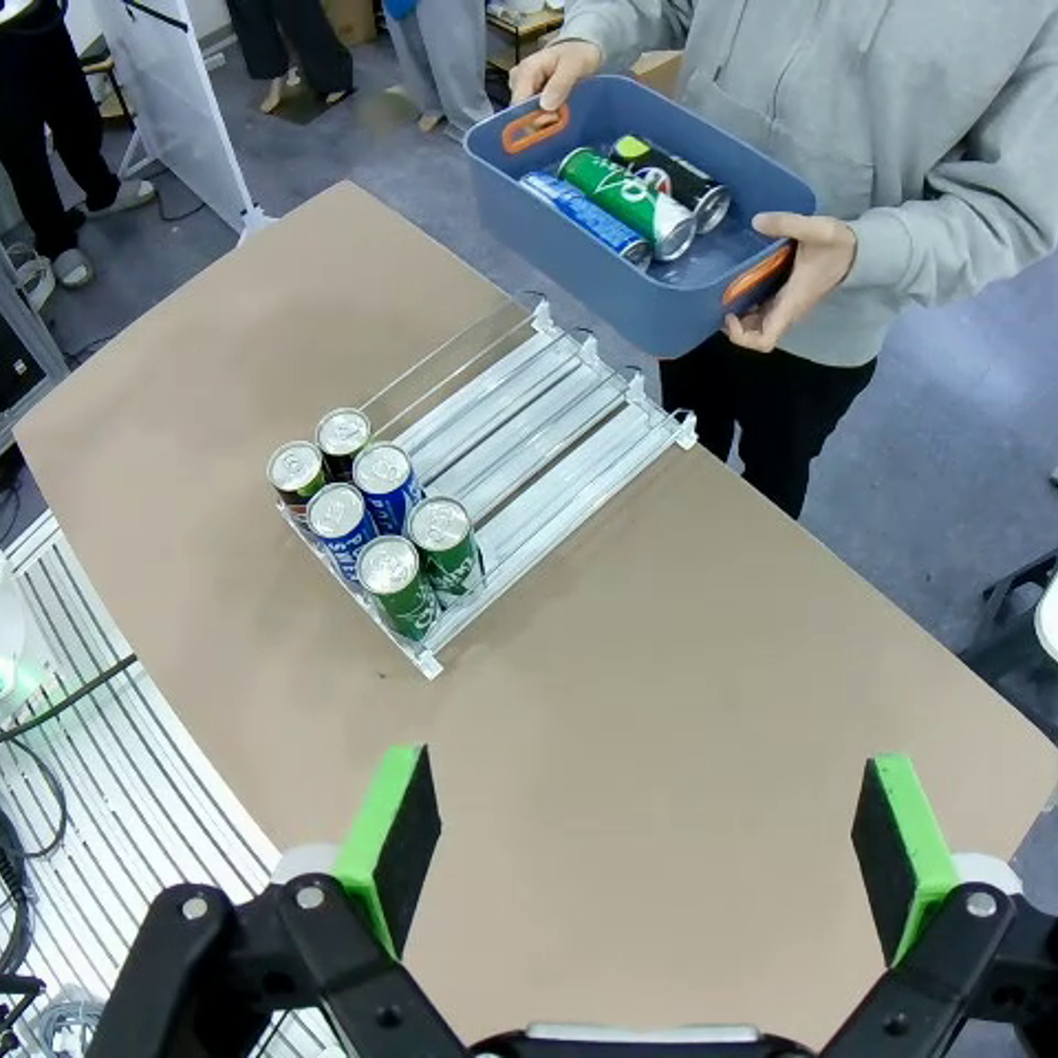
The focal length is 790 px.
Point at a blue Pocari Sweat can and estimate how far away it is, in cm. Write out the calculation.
Pixel: (386, 483)
Edge pixels: (366, 501), (413, 476)
Size in pixels = √((413 - 366)² + (501 - 476)²) = 53 px
Real size ≈ 4.5 cm
Distance = focal length × real size / size in pixels = 790 × 4.5 / 53 = 67.1 cm
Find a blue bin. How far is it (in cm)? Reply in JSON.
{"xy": [666, 307], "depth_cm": 58.7}
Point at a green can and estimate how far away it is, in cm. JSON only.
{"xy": [671, 225], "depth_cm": 63.1}
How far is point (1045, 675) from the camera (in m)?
1.65
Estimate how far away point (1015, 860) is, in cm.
151.1
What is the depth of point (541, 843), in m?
0.67
